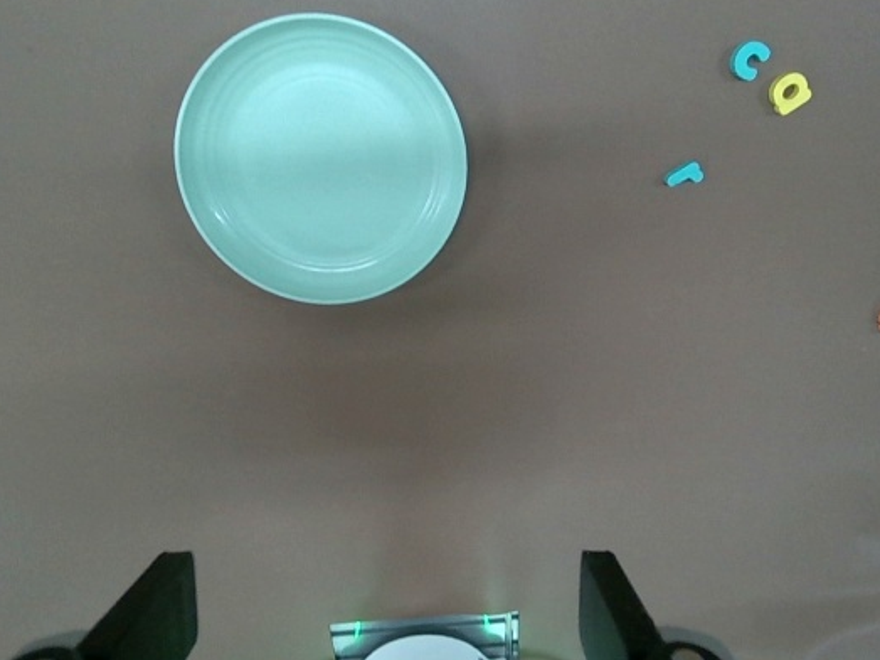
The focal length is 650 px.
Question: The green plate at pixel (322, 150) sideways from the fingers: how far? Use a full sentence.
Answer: To be in line with the green plate, the fingertips should slide 67 mm to the left.

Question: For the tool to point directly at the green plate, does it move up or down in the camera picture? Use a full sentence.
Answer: In the wrist camera frame, the gripper points at the green plate by going up.

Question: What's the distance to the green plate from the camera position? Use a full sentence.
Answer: In this image, the depth of the green plate is roughly 460 mm.

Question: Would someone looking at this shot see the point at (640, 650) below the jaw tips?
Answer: Yes.

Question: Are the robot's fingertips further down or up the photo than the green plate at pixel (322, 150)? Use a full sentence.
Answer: The robot's fingertips are further down in the photo.

